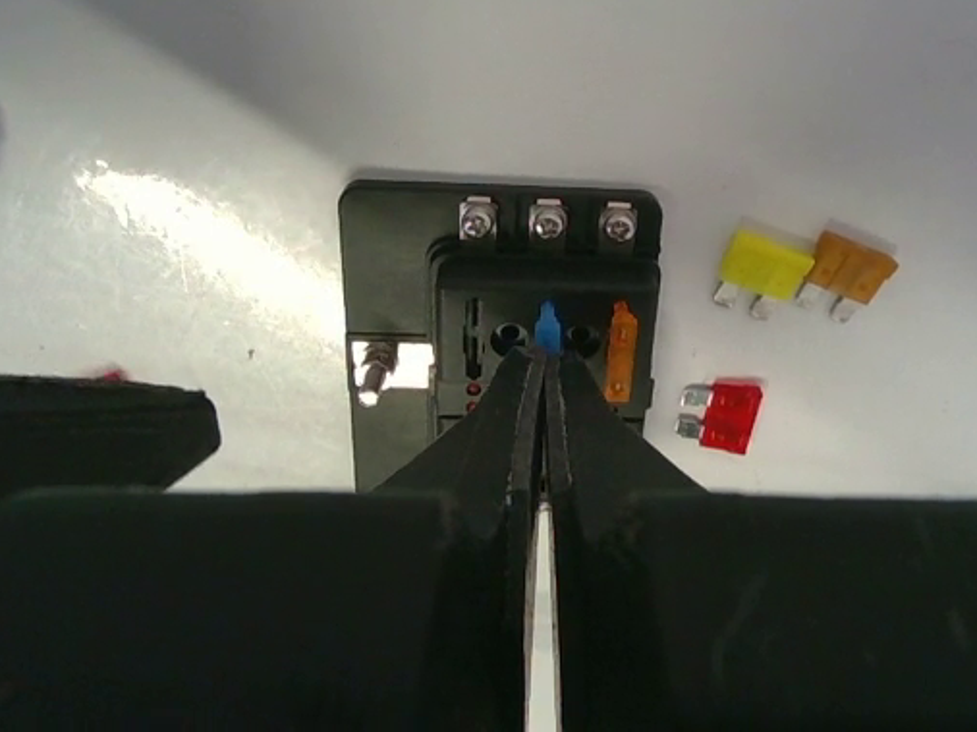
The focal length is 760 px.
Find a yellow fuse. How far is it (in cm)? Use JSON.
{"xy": [759, 267], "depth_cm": 17.1}
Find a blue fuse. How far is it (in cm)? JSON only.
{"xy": [545, 327], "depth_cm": 15.5}
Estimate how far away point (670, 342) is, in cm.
18.2
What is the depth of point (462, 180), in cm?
16.5
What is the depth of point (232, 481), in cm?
19.5
